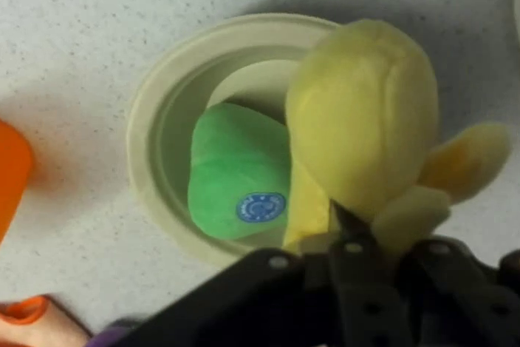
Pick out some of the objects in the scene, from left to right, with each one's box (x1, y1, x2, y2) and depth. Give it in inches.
beige bowl: [127, 14, 337, 265]; 10.8 in
green plush toy: [188, 103, 291, 240]; 9.7 in

